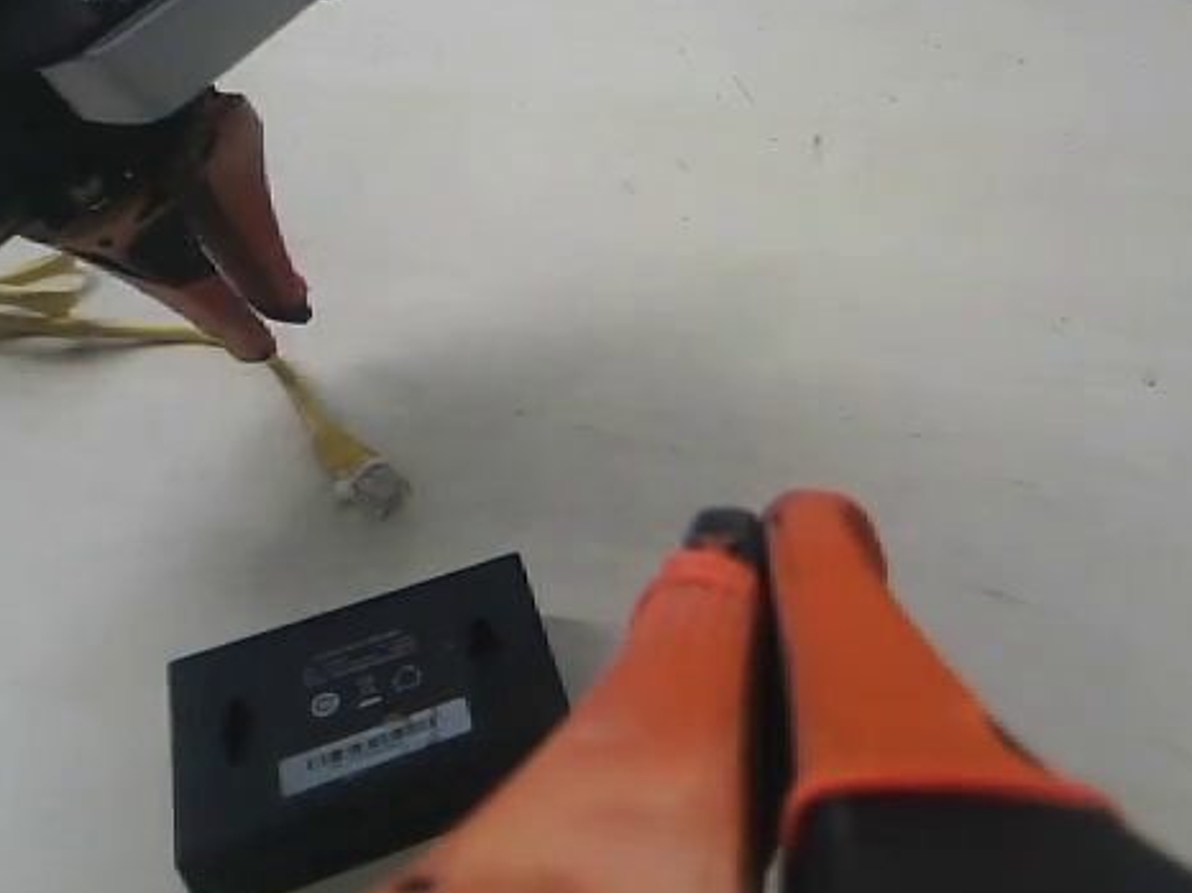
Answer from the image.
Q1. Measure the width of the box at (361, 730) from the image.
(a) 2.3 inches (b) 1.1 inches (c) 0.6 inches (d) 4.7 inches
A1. a

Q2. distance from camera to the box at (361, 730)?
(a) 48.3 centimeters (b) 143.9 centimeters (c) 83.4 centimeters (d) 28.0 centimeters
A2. d

